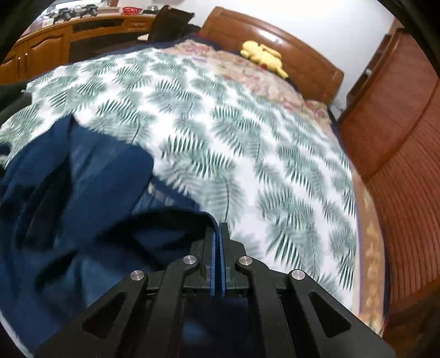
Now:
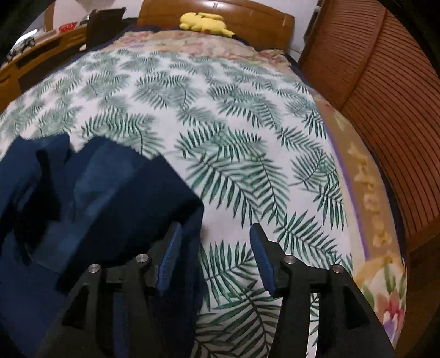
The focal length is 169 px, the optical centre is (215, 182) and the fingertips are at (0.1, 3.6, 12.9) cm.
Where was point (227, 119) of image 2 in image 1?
[292, 185]
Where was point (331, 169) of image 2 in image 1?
[352, 243]
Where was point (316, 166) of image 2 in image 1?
[343, 240]
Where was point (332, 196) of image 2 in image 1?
[348, 265]
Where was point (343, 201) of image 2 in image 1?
[354, 270]
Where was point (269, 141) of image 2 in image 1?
[317, 213]
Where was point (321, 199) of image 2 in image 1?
[341, 266]
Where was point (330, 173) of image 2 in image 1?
[351, 247]
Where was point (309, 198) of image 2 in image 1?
[334, 265]
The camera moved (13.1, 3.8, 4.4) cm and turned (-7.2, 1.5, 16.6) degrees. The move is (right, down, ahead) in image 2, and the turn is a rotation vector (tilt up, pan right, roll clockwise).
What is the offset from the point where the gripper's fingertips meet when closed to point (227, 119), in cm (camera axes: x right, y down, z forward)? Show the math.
Same point in image 1: (292, 185)
Lens distortion: too large to triangulate
Estimated depth ≈ 31.4 cm
Right of the camera ≈ 2.4 cm
Down from the camera ≈ -12.4 cm
From the fingertips = (right, down, depth) - fingertips = (2.4, -12.4, 31.4) - (0.1, 3.6, 12.9) = (2.3, -16.0, 18.5) cm
Between the fingers? no
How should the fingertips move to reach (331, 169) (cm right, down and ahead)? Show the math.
Same point in image 1: (352, 243)
Lens distortion: too large to triangulate
Estimated depth ≈ 26.9 cm
Right of the camera ≈ 22.3 cm
Down from the camera ≈ -2.6 cm
From the fingertips = (right, down, depth) - fingertips = (22.3, -2.6, 26.9) - (0.1, 3.6, 12.9) = (22.2, -6.2, 14.0) cm
Between the fingers? no
